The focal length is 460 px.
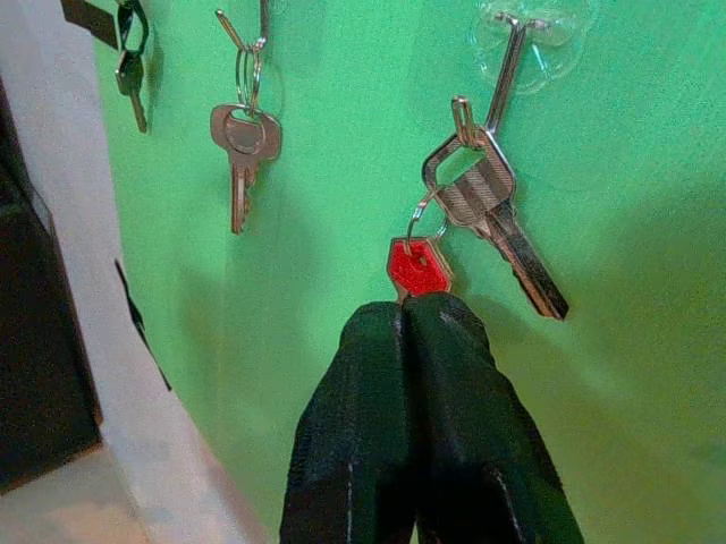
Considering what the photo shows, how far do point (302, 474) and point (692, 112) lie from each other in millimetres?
84

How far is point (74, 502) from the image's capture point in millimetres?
827

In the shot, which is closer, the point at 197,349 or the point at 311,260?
the point at 311,260

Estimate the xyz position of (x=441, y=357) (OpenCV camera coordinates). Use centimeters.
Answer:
(1.3, 1.5, 7.4)

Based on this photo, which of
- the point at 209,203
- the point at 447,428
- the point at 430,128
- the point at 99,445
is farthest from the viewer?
the point at 99,445

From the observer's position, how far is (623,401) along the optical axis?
9.6 cm

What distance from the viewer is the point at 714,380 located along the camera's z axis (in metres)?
0.083

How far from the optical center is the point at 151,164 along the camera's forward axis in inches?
9.97

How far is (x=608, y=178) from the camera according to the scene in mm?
86

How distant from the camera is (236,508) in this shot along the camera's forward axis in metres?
0.331

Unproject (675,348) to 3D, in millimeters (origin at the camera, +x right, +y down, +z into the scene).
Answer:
(60, 16, 86)

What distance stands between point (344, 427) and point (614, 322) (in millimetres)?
64

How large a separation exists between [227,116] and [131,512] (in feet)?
2.992

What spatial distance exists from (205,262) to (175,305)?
75 mm

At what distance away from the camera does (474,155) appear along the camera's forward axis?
0.345ft

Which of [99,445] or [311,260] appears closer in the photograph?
[311,260]

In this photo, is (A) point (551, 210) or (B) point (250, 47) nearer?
(A) point (551, 210)

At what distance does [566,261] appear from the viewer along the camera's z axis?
0.097m

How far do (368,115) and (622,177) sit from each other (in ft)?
0.223

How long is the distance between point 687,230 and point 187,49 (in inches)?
7.48

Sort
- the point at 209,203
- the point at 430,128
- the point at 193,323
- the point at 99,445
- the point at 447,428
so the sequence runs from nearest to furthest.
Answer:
the point at 447,428
the point at 430,128
the point at 209,203
the point at 193,323
the point at 99,445

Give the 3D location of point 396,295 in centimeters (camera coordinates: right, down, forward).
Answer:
(1.0, 0.8, 13.6)

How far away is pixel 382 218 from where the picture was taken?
0.132m
